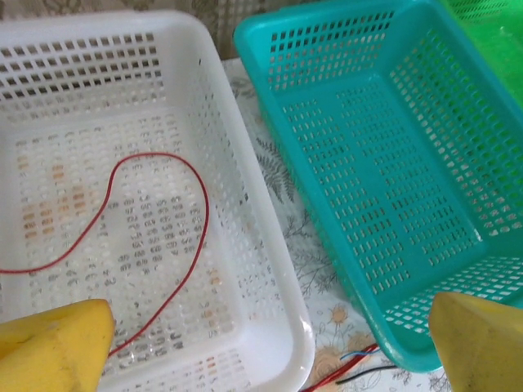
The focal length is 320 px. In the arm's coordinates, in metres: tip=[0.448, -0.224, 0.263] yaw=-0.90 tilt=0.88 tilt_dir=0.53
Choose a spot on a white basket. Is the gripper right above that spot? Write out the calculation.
White basket: pixel (99, 89)
Going straight down, the gripper lands at: (228, 329)
Gap right in the image: about -0.148 m
Gap up in the image: about 0.235 m
Image right, in the arm's axes = (cos(yaw), sin(yaw)) = (cos(-0.90), sin(-0.90)) = (0.622, -0.783)
Image up, in the arm's axes = (-sin(yaw), cos(yaw)) = (0.783, 0.622)
Move = gap right * image right + gap up * image up = -0.148 * (0.622, -0.783) + 0.235 * (0.783, 0.622) = (0.092, 0.262) m
Target = tip + move = (0.448, -0.224) + (0.092, 0.262) = (0.540, 0.038) m
Length of the move = sqrt(0.092^2 + 0.262^2) = 0.278 m
Lined up (within 0.02 m)? 0.278 >= 0.02, so no
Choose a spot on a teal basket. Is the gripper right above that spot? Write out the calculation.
Teal basket: pixel (395, 126)
Going straight down, the gripper lands at: (228, 329)
Gap right in the image: about 0.214 m
Gap up in the image: about 0.252 m
Image right, in the arm's axes = (cos(yaw), sin(yaw)) = (cos(-0.90), sin(-0.90)) = (0.622, -0.783)
Image up, in the arm's axes = (-sin(yaw), cos(yaw)) = (0.783, 0.622)
Move = gap right * image right + gap up * image up = 0.214 * (0.622, -0.783) + 0.252 * (0.783, 0.622) = (0.330, -0.011) m
Target = tip + move = (0.448, -0.224) + (0.330, -0.011) = (0.778, -0.235) m
Length of the move = sqrt(0.330^2 + (-0.011)^2) = 0.330 m
Lined up (within 0.02 m)? 0.330 >= 0.02, so no
